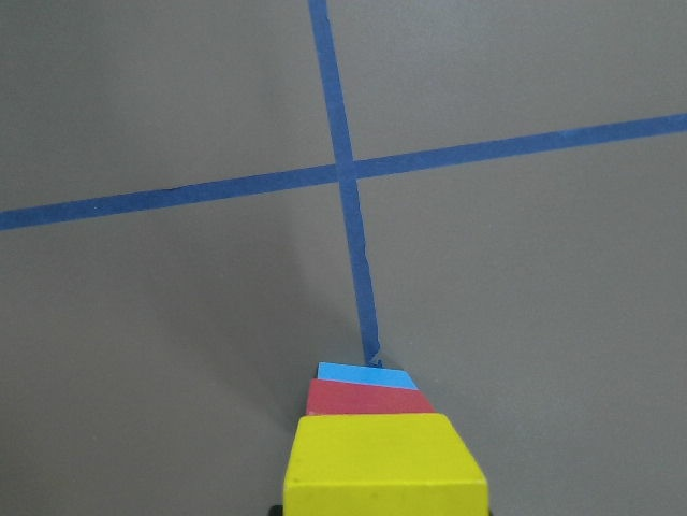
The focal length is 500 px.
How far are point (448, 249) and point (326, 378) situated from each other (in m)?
0.10

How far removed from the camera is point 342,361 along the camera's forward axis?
276 millimetres

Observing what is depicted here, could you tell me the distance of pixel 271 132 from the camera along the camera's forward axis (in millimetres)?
271

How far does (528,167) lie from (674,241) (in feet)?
0.31

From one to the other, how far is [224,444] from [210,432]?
10mm

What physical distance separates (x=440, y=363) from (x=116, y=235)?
0.626 ft

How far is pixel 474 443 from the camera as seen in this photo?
0.920 feet

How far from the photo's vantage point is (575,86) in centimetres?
27.8

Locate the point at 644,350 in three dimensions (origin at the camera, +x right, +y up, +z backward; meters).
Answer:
(0.172, -0.052, -0.283)

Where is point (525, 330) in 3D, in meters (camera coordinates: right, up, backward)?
(0.102, -0.039, -0.280)

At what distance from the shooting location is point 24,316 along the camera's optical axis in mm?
268

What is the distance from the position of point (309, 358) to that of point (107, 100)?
0.580 feet

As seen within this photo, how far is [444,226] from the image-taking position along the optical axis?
0.28 metres

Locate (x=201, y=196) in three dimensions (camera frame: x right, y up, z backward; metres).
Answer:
(-0.077, 0.035, -0.270)

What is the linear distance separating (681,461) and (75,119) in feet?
1.28

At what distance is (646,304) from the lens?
0.928 ft

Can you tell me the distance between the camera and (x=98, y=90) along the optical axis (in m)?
0.27

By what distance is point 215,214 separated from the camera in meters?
0.27
